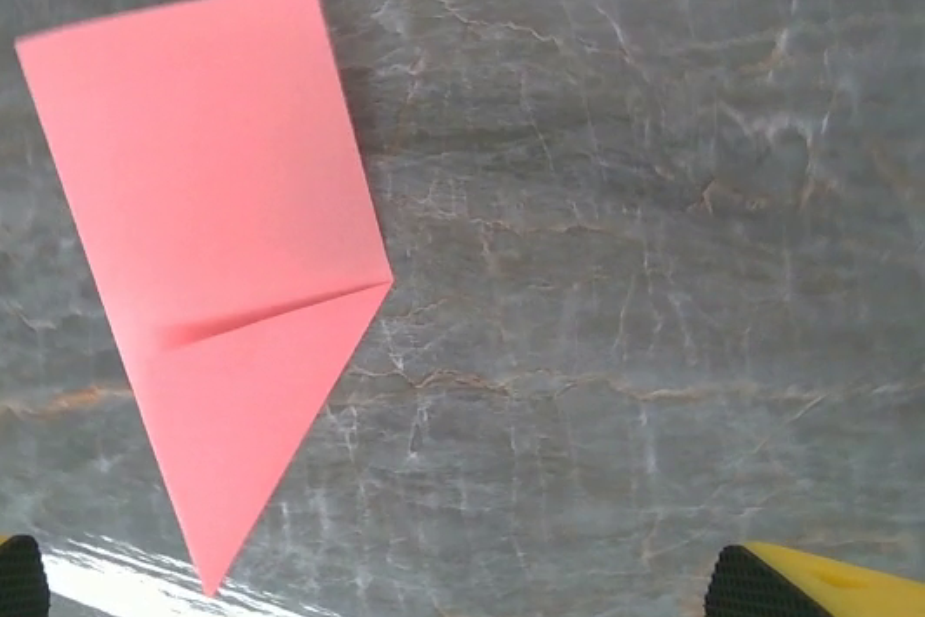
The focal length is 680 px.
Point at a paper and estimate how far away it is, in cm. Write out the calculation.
Pixel: (197, 119)
Edges: (108, 319), (376, 228)
Span in pixels = √((376 − 108)² + (319 − 228)²) = 283 px
True span ≈ 9.3 cm
Depth = focal length × true span ÷ span in pixels = 680 × 9.3 ÷ 283 = 22.3 cm
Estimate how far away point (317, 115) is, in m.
0.225
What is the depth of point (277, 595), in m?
0.234
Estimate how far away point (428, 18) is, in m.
0.242
